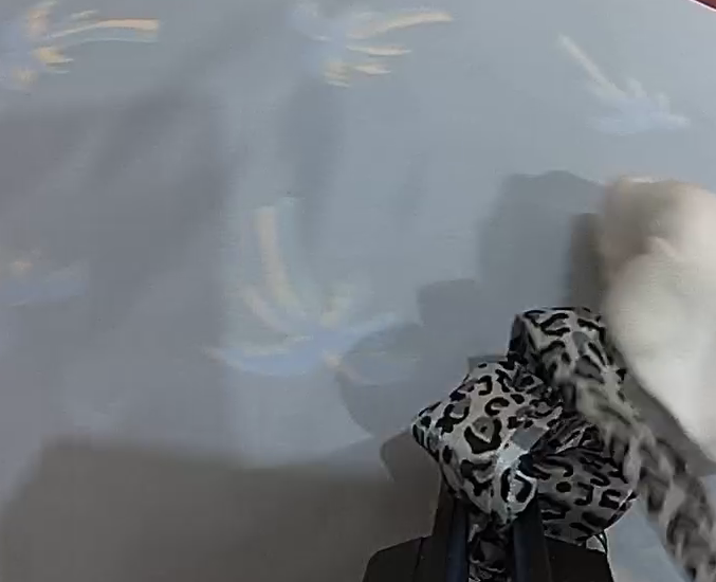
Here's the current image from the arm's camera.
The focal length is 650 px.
Operator: From this vantage point, how far off is the point at (306, 440) (inches)?
Robot: Approximately 5.3 inches.
Operator: Estimate the camera's range to the point at (325, 534). Report lengths in inches.
Robot: I'd say 4.9 inches.
Operator: Could you work out the distance between the point at (310, 425) and the point at (288, 293) (inches)?
Robot: 1.2 inches or so.
Operator: The point at (677, 15) or the point at (288, 293), farther from camera?
Robot: The point at (677, 15) is farther.
Operator: Calculate the distance from the point at (325, 534) to the point at (677, 15). Report lengths in inches.
Robot: Around 9.8 inches.
Operator: Compute the norm of the vector from the point at (88, 466) to the point at (501, 180). Report lengths in inches.
Robot: Somewhere around 5.0 inches.
Operator: Find which of the point at (501, 180) and the point at (310, 425) lies farther from the camera.
Robot: The point at (501, 180).
Operator: From the camera's point of view, is the point at (88, 466) more than 10 inches away? Write 1 for yes and 0 for no.
Robot: 0
